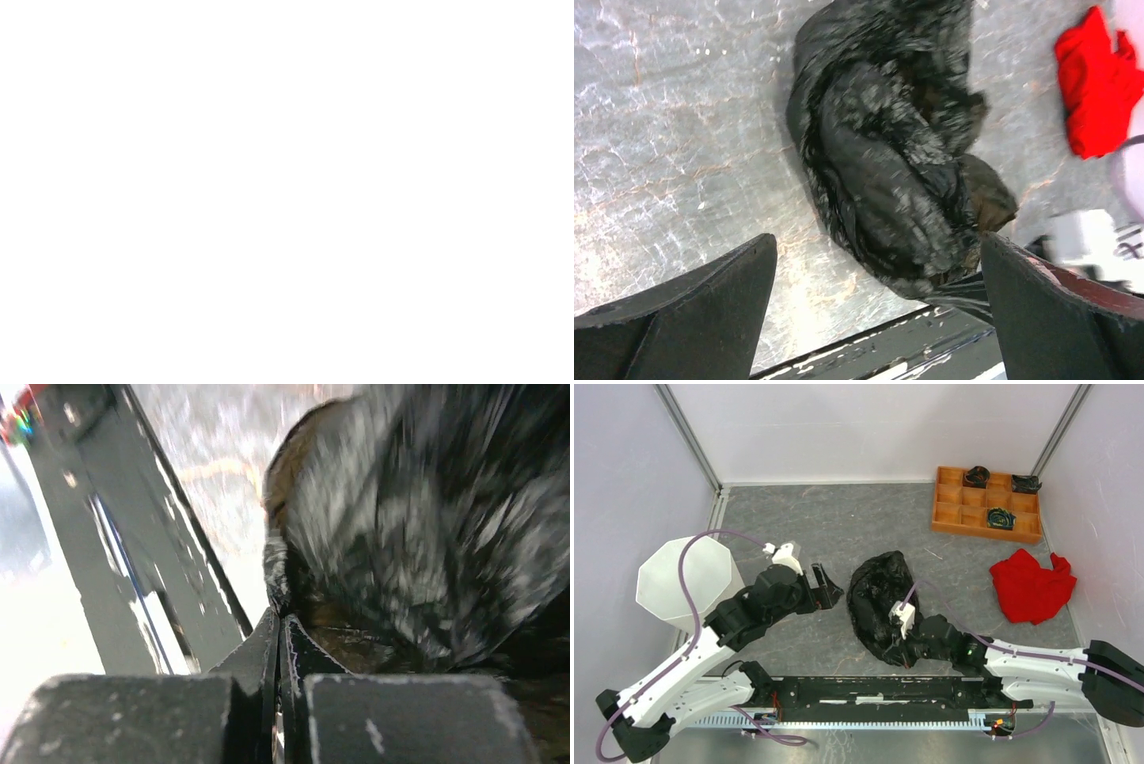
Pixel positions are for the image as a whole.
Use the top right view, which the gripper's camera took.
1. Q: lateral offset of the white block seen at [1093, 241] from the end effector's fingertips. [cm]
Estimate: 14.1 centimetres right.
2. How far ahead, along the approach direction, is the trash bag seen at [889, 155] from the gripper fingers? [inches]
Roughly 5.3 inches ahead of the tips.
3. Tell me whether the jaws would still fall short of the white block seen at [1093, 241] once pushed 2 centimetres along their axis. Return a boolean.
True
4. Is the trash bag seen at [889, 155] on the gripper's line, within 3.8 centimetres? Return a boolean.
False
